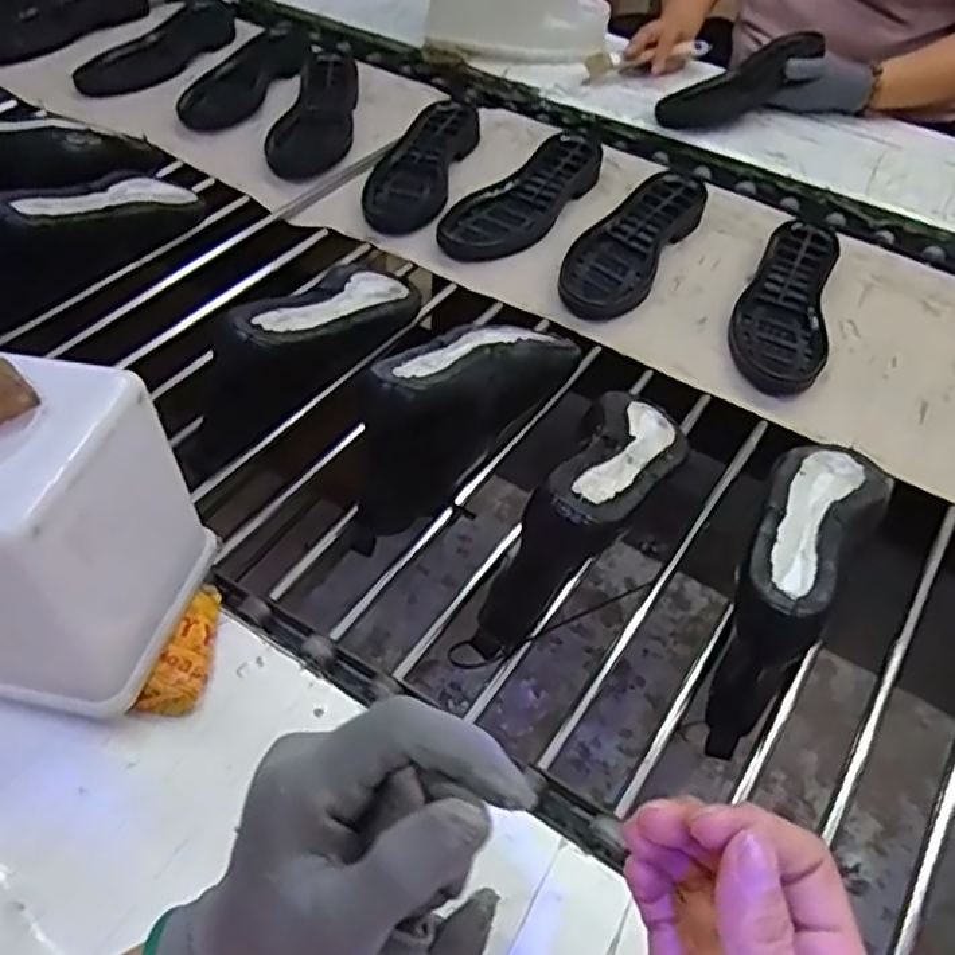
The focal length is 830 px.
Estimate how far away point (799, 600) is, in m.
0.590
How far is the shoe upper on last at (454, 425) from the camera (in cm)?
68.7
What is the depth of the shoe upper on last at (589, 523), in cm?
63.6
